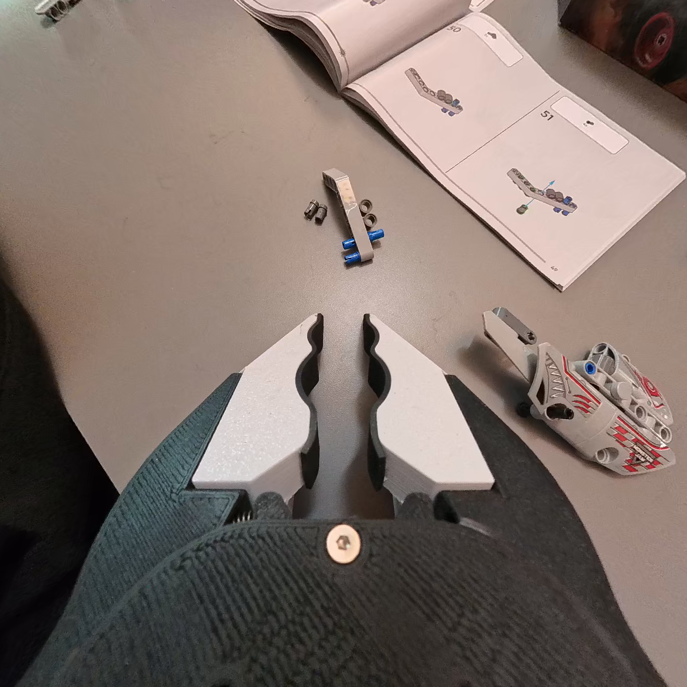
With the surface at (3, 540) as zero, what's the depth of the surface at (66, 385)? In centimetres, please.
Close to 2.5 centimeters.

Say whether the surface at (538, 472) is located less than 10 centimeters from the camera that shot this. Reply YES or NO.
YES

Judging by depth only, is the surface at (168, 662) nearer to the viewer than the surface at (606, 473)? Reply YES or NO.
YES

